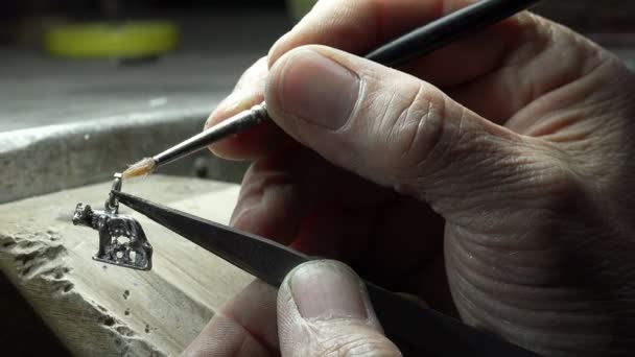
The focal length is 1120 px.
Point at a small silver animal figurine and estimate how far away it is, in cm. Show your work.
Position in the image: (116, 234)
Opposite edges: (80, 203), (145, 269)
Apparent size = √((145 − 80)² + (269 − 203)²) = 93 px
Real size ≈ 1.9 cm
Depth = focal length × real size / apparent size = 1120 × 1.9 / 93 = 22.9 cm
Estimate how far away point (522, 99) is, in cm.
25.7
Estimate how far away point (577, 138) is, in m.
0.239
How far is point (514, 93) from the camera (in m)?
0.259
